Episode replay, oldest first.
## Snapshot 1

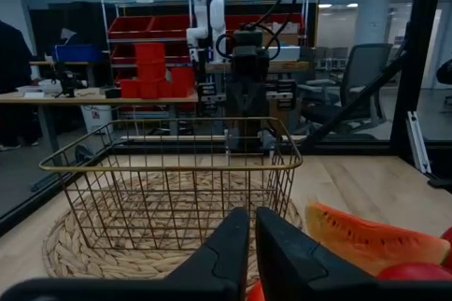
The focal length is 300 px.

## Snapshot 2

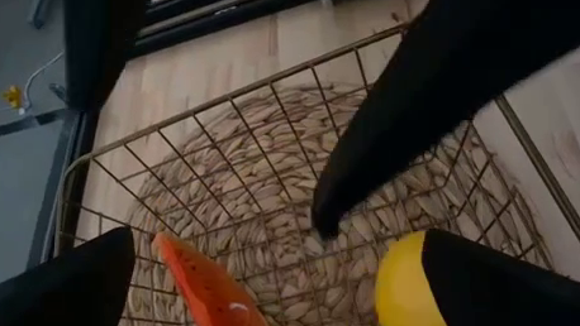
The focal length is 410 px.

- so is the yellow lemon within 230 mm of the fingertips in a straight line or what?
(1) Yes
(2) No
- 1
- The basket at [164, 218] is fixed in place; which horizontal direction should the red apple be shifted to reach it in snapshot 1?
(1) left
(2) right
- 1
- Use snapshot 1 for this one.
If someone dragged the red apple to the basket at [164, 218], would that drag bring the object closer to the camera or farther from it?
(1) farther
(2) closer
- 1
